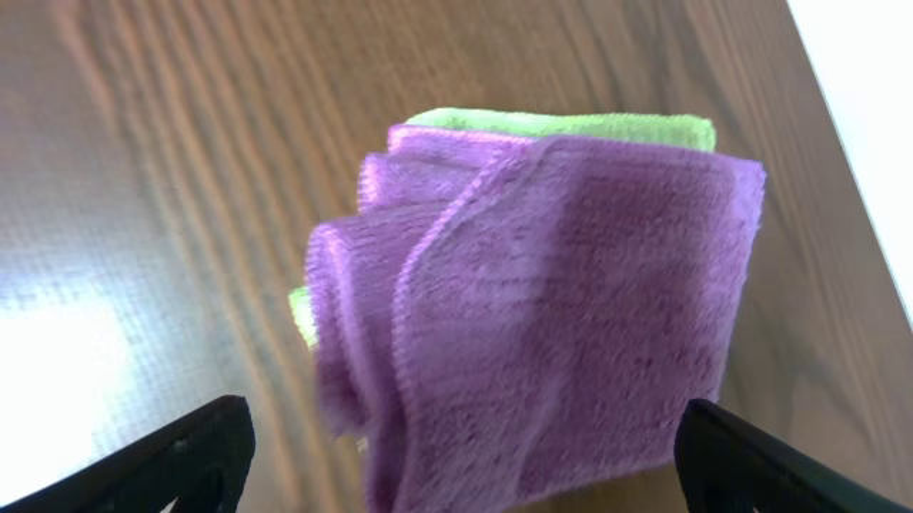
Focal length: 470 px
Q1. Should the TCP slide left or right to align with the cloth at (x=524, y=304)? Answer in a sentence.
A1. To grasp the cloth at (x=524, y=304), the jaws have to slide right.

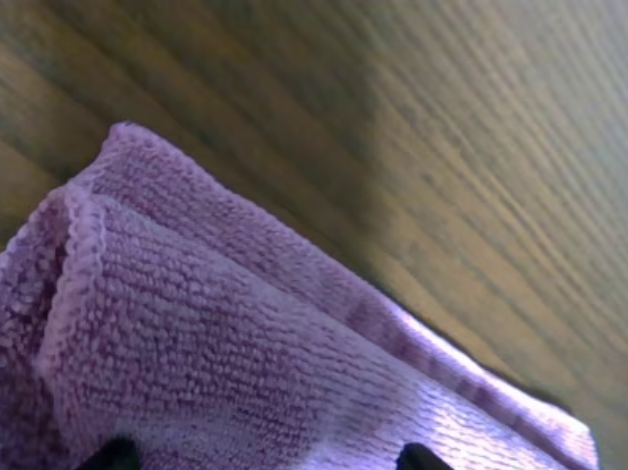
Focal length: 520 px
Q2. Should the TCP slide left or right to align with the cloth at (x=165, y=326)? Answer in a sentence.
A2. To grasp the cloth at (x=165, y=326), the jaws have to slide left.

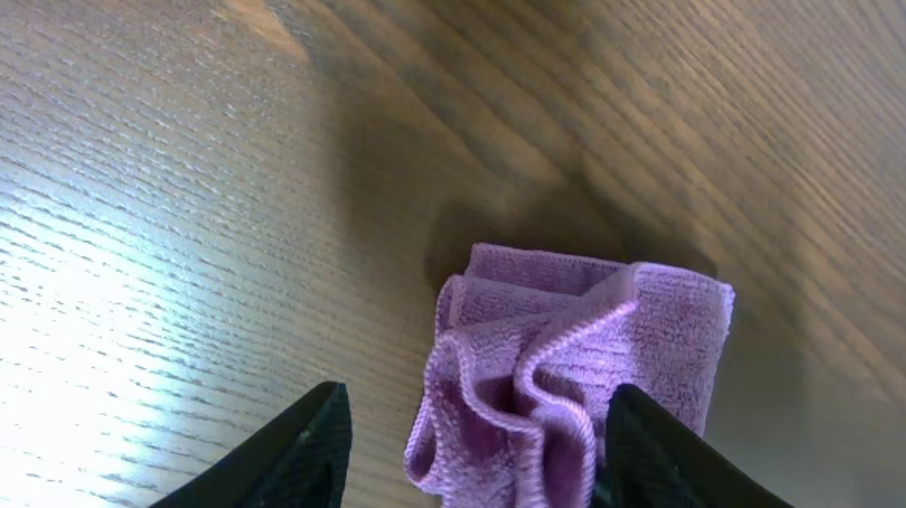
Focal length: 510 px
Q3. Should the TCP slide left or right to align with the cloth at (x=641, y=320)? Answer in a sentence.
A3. To grasp the cloth at (x=641, y=320), the jaws have to slide right.

